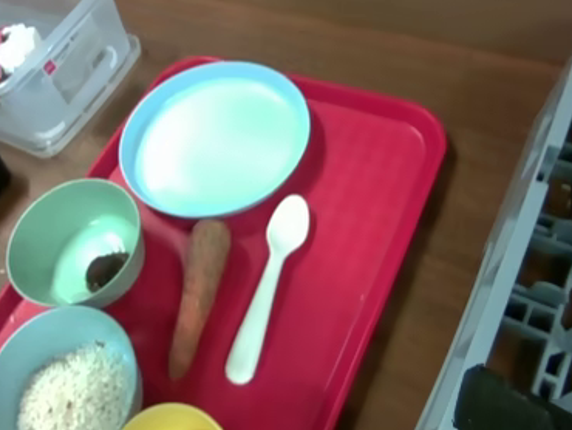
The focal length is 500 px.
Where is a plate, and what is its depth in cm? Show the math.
Position in the image: (215, 136)
Edge pixels: (121, 163), (308, 116)
Size in pixels = √((308 - 121)² + (163 - 116)²) = 193 px
True size ≈ 18.4 cm
Depth = focal length × true size / size in pixels = 500 × 18.4 / 193 = 47.7 cm
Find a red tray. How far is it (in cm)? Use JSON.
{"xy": [364, 177], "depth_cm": 43.8}
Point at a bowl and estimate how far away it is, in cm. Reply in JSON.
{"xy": [61, 330], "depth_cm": 39.0}
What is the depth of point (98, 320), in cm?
37.9
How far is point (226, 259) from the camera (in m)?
0.41
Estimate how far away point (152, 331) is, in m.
0.41
